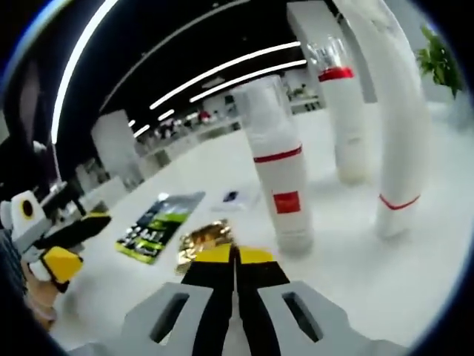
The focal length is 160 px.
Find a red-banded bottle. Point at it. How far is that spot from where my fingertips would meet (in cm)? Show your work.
Where the fingertips would meet: pixel (249, 241), depth: about 12.8 cm
Red-banded bottle: pixel (278, 174), depth: about 8.3 cm
Forward = object depth - fingertip depth = 8.3 - 12.8 = -4.5 cm
Right of the fingertips: about 1.1 cm
Down from the fingertips: about -5.7 cm
Distance = sqrt(forward^2 + right^2 + down^2) = sqrt((-4.5)^2 + 1.1^2 + (-5.7)^2) = 7.3 cm
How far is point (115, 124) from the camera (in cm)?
319.2
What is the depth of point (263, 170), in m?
0.087
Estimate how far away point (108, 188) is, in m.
1.434
